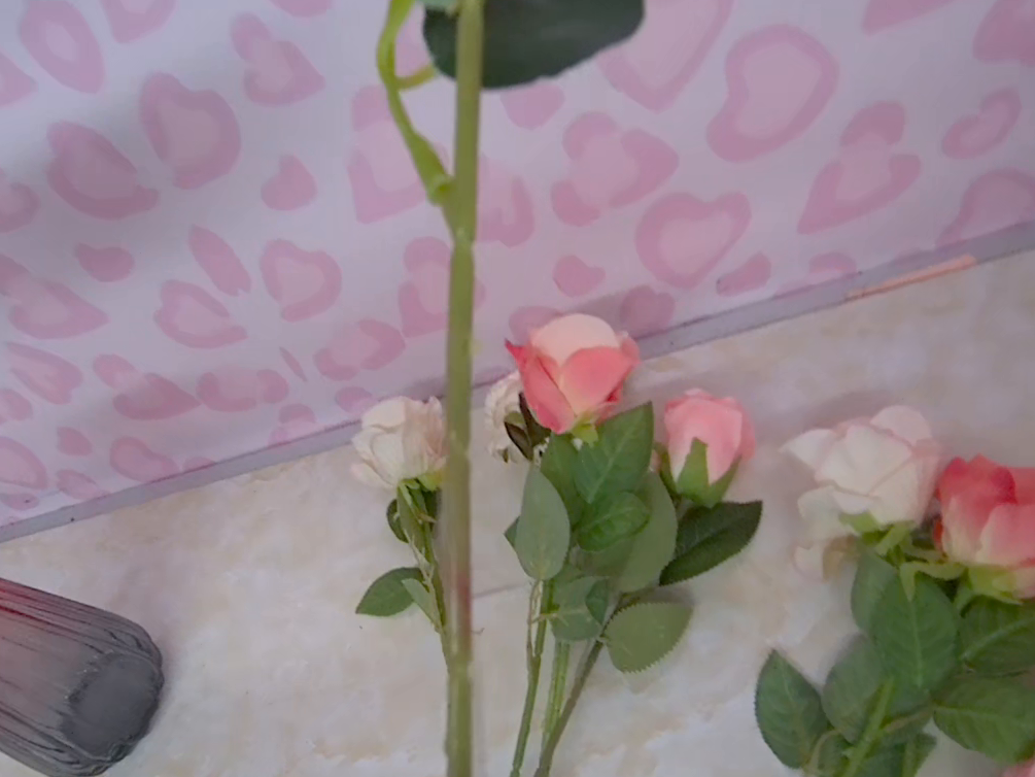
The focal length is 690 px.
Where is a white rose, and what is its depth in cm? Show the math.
Pixel: (400, 443)
Endpoints: (398, 397), (398, 486)
Span in the image = 486 - 397 = 89 px
Real span ~ 5.7 cm
Depth = focal length * real span / span in the image = 690 * 5.7 / 89 = 44.2 cm
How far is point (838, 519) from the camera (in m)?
0.352
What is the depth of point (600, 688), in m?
0.385
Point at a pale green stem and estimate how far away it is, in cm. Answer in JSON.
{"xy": [881, 701], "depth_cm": 31.9}
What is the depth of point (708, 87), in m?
0.390
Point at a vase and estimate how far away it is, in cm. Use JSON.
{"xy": [36, 671], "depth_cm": 41.9}
